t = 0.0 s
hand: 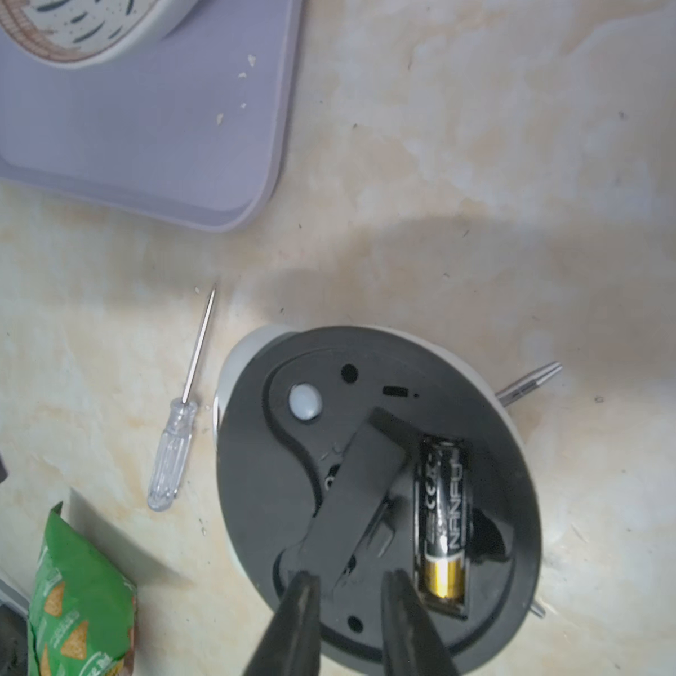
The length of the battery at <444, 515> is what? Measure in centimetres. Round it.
5
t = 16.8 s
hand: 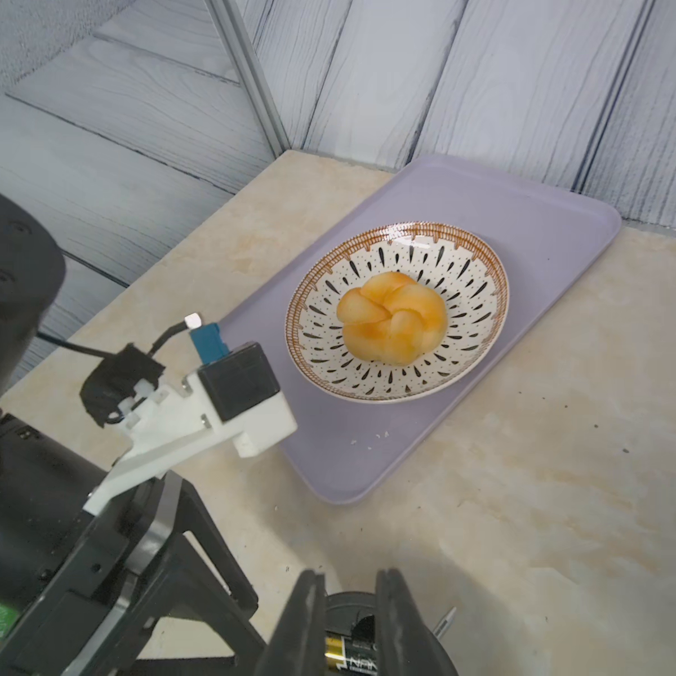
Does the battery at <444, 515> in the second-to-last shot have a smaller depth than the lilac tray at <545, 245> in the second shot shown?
Yes
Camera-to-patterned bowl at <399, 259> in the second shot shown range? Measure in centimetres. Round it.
39
